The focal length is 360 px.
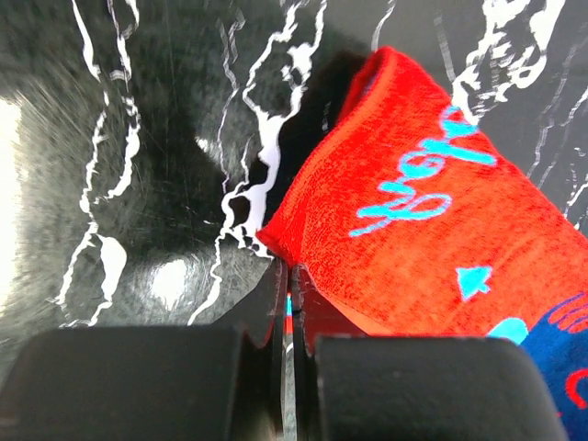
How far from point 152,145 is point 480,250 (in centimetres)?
19.4

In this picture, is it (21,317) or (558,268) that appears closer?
(21,317)

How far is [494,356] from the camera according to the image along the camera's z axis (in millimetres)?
33

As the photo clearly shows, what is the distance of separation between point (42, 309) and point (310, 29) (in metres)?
0.147

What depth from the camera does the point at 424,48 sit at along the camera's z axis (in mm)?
158

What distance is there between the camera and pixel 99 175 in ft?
0.409

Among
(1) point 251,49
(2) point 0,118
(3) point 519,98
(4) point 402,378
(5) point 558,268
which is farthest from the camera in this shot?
(5) point 558,268

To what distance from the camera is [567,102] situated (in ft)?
0.693

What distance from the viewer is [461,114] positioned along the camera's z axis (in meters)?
0.171

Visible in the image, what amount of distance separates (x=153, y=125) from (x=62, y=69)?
3.0 cm

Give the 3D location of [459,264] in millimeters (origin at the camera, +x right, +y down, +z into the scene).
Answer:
(101, 25, 218)

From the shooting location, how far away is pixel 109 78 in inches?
4.53

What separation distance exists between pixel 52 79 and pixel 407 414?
0.130m

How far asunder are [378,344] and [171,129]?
11.7 cm

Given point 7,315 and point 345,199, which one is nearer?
point 7,315

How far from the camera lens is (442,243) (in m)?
0.206

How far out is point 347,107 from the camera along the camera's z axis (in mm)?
148

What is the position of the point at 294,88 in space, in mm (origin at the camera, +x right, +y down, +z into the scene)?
(0, -53, 141)

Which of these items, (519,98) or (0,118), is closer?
(0,118)

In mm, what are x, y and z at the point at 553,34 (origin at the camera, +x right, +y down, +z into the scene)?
(135, -99, 186)

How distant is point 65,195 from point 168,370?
0.378 feet

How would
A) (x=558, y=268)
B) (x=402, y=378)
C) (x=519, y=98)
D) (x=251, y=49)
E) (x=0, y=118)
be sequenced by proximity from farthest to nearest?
(x=558, y=268)
(x=519, y=98)
(x=251, y=49)
(x=0, y=118)
(x=402, y=378)

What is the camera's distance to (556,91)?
20.4cm
